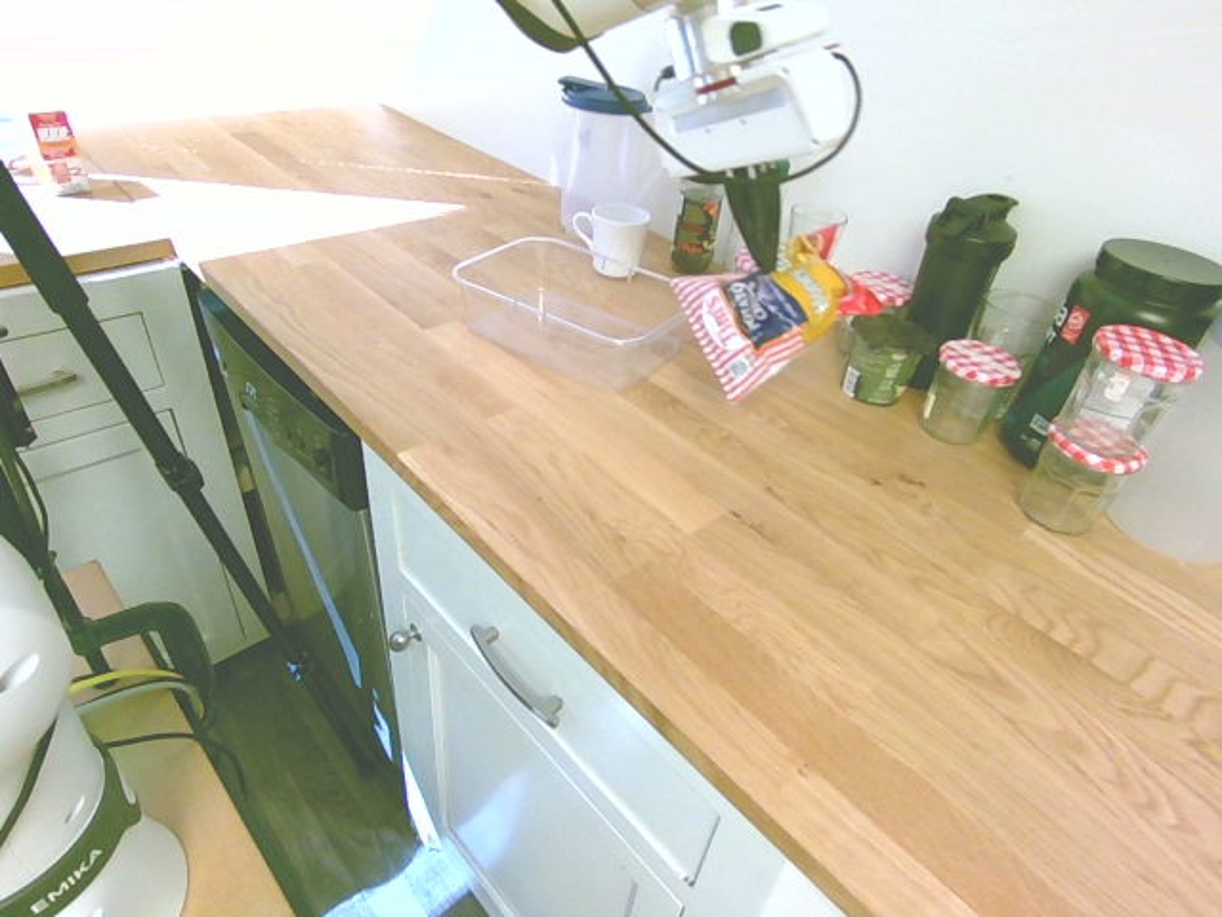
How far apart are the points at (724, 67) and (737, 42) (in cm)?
3.5
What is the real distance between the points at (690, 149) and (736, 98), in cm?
7.7
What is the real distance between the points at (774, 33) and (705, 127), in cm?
11.8
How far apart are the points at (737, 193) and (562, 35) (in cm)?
20.5
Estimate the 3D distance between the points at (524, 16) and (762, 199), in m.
0.25
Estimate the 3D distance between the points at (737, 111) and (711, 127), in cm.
3.7
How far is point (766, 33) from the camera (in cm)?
55.6
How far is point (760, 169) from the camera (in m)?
0.65
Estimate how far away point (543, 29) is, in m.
0.57
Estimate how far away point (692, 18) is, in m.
0.59
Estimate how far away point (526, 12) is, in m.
0.56
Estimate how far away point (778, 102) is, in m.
0.59
